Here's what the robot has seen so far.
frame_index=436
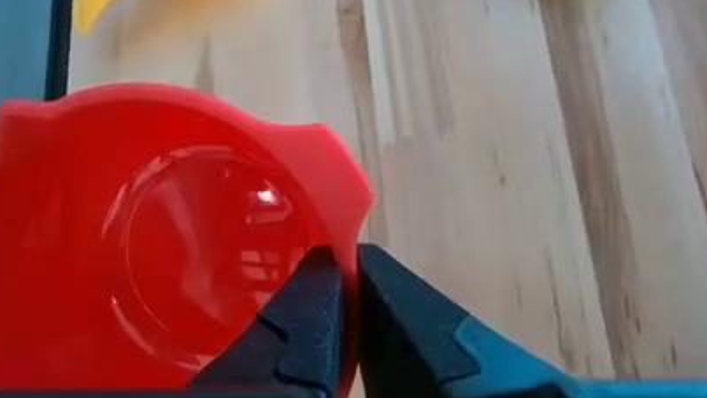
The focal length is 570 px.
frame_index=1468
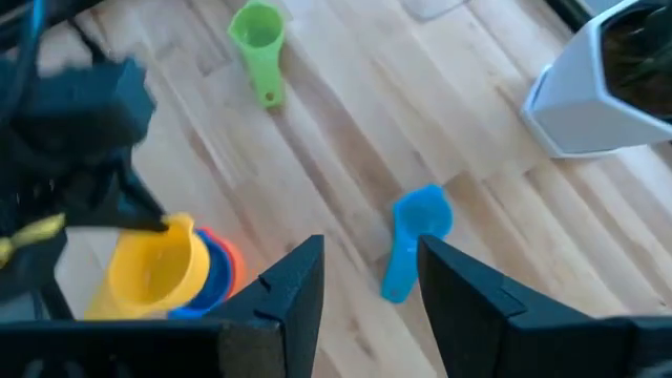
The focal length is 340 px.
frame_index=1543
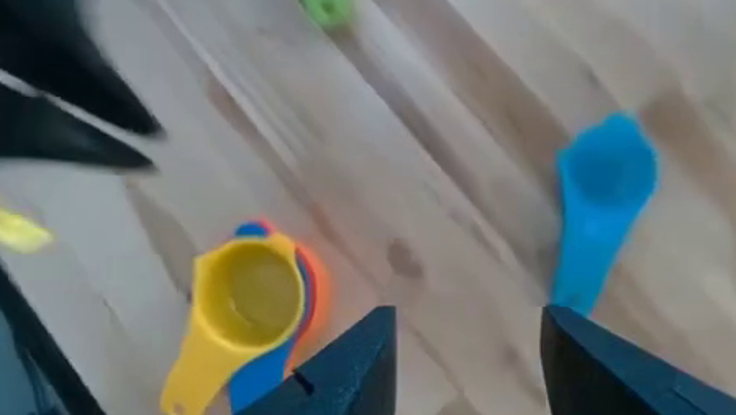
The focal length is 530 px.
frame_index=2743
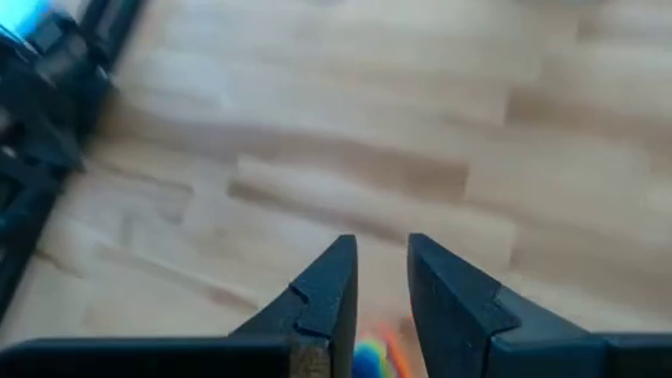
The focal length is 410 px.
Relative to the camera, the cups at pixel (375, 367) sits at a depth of 11 in.
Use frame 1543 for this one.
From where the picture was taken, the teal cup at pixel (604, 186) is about 14 in away.
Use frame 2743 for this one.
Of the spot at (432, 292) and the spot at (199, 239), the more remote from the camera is the spot at (199, 239).
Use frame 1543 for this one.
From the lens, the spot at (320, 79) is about 17 in away.
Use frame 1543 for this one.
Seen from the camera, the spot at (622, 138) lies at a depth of 13 in.
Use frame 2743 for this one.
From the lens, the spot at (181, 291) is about 17 in away.
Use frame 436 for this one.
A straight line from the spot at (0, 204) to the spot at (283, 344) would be 3 in long.
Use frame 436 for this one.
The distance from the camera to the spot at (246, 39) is 13 in.
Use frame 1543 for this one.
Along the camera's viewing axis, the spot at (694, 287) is 14 in out.
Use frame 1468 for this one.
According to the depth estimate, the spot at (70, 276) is 16 in from the camera.
